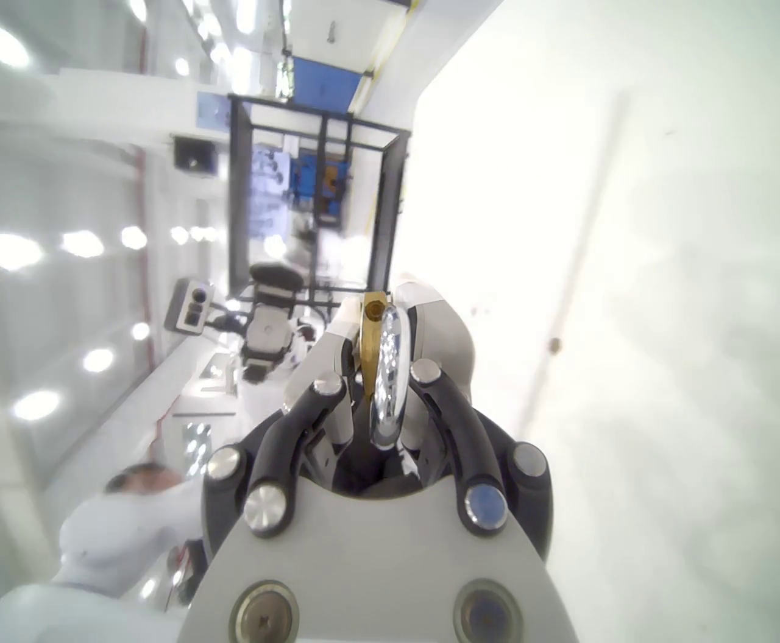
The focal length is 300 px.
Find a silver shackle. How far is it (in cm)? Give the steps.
Pixel: (388, 377)
Edge pixels: (382, 449), (400, 305)
Size in the image = √((400 − 382)² + (449 − 305)²) = 145 px
Physical size ≈ 4.6 cm
Distance from the camera = focal length × physical size / size in the image = 300 × 4.6 / 145 = 9.5 cm
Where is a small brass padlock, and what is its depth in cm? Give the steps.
Pixel: (368, 342)
Edge pixels: (363, 379), (377, 292)
Size in the image = √((377 − 363)² + (379 − 292)²) = 88 px
Physical size ≈ 3.2 cm
Distance from the camera = focal length × physical size / size in the image = 300 × 3.2 / 88 = 10.9 cm
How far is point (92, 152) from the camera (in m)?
3.625
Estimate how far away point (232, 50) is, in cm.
365.5
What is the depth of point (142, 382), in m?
4.907
